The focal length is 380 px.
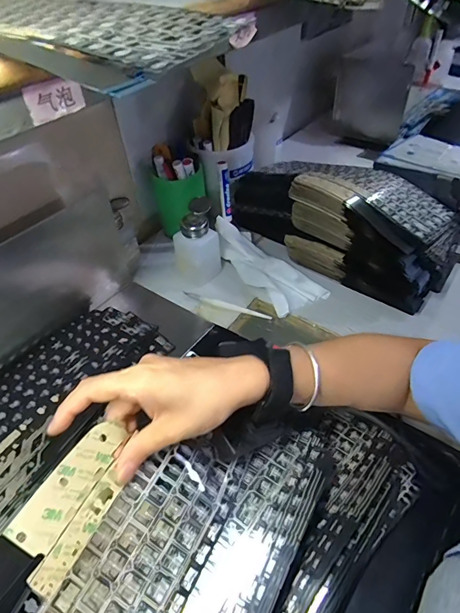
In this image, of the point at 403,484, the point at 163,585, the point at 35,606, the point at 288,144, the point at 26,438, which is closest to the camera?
the point at 35,606

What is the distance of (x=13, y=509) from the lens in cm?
36.6

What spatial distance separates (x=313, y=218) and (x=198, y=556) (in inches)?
16.90

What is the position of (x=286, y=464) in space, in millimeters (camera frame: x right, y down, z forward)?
(52, 143, 345)

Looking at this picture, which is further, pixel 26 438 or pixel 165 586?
pixel 26 438

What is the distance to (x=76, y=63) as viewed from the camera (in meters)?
0.20

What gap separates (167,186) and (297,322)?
0.31 m

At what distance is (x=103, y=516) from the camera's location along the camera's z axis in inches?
10.73

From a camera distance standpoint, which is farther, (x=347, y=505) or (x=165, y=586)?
(x=347, y=505)

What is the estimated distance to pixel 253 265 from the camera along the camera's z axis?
2.015 ft

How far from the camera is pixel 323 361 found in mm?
344

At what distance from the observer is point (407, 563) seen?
0.34 metres

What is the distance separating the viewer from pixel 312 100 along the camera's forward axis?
1049mm

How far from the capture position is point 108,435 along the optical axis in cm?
28.7

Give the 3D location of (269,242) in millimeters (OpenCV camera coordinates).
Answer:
(70, -113, 678)

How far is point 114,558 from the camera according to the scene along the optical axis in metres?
0.27

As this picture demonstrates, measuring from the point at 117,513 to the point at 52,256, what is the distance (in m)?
0.37

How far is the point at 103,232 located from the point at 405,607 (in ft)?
1.77

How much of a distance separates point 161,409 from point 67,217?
1.169 feet

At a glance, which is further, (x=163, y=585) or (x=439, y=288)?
(x=439, y=288)

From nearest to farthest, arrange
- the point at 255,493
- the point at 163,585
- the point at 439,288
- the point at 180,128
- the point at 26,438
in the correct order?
the point at 163,585 → the point at 255,493 → the point at 26,438 → the point at 439,288 → the point at 180,128

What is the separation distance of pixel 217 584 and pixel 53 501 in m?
0.13

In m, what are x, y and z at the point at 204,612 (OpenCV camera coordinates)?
(-0.018, 0.215, 0.268)
